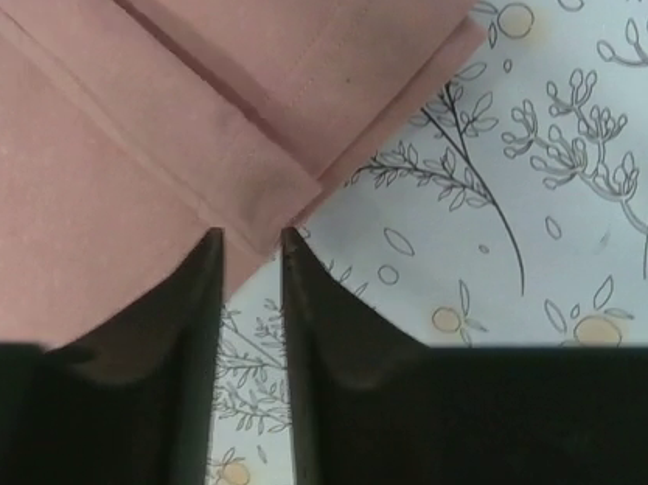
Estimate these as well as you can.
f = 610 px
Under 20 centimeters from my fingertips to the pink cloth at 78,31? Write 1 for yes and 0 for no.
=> 1
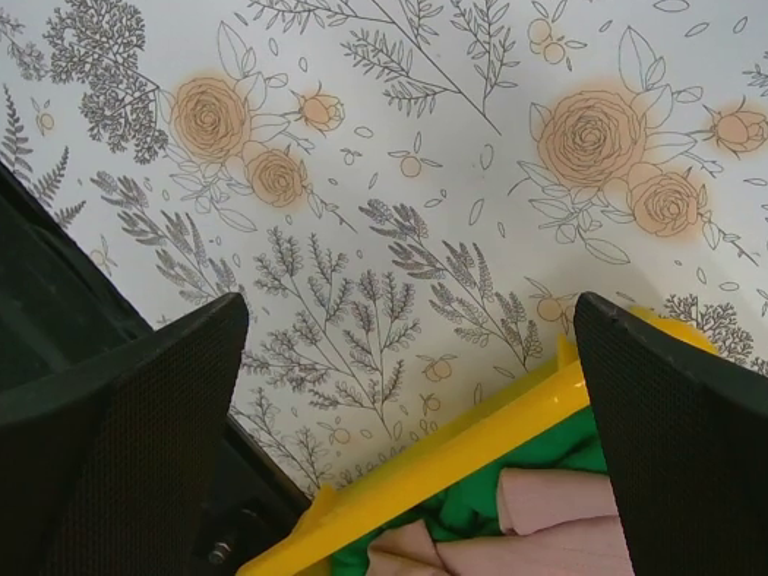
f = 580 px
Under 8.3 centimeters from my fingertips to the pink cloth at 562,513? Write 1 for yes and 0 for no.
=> 0
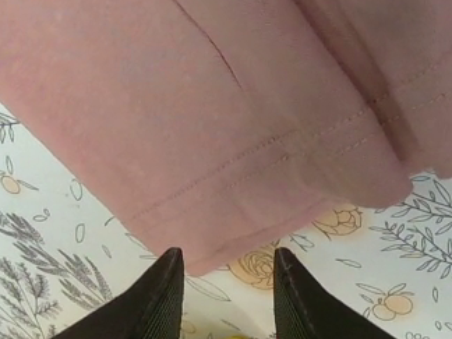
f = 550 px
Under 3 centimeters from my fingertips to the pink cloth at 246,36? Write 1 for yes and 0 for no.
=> 0
